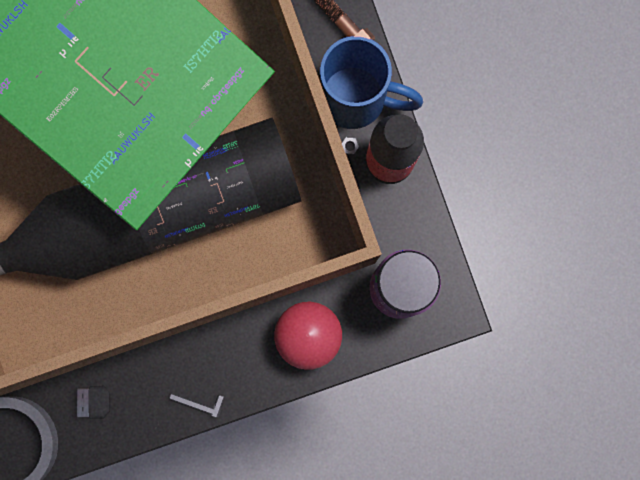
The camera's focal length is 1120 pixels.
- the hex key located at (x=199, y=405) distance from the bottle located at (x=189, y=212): 20.1 cm
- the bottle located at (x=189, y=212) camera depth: 106.2 cm
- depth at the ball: 106.8 cm
